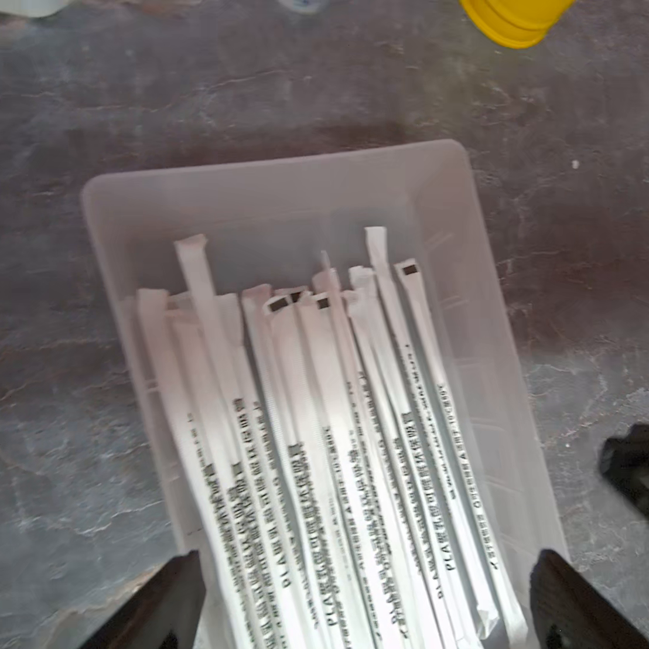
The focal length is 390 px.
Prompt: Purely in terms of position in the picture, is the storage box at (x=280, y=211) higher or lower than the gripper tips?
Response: higher

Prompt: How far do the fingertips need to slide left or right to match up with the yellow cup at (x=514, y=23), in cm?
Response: 10.8 cm to the right

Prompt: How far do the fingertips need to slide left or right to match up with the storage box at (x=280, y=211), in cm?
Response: 4.5 cm to the left

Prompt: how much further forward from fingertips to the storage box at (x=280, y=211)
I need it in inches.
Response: 6.4 in

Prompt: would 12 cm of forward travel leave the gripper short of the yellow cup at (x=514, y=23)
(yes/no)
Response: yes

